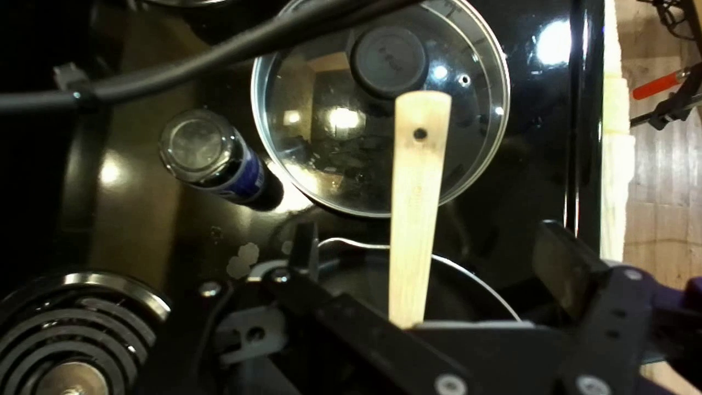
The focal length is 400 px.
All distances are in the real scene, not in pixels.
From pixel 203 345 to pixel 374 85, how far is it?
0.212 meters

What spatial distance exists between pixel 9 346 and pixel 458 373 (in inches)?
14.82

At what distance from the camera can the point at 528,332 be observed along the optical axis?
96mm

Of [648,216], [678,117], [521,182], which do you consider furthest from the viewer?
[648,216]

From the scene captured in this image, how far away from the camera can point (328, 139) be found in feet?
1.130

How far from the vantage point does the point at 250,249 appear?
0.337 meters

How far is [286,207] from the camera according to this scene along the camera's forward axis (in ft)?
1.121

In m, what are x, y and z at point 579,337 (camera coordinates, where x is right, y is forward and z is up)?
(0.047, 0.083, -0.029)

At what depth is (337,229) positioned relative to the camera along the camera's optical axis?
34.0 cm

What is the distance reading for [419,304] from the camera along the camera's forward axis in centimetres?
23.5

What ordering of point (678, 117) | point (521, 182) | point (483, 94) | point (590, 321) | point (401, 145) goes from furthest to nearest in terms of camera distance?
1. point (678, 117)
2. point (521, 182)
3. point (483, 94)
4. point (401, 145)
5. point (590, 321)

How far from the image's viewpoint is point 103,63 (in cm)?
35.3

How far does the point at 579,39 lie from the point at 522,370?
15.18 inches

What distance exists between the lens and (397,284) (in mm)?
232

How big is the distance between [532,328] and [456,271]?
0.796 feet

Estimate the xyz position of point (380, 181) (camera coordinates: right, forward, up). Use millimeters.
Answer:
(22, 341, 15)

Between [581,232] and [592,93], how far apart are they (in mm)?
127

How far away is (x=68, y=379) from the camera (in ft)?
1.018

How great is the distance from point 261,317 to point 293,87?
0.275 metres

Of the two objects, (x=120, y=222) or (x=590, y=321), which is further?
(x=120, y=222)

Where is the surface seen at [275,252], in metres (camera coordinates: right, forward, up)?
(-0.066, 0.337, -0.045)

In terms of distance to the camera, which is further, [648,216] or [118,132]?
[648,216]
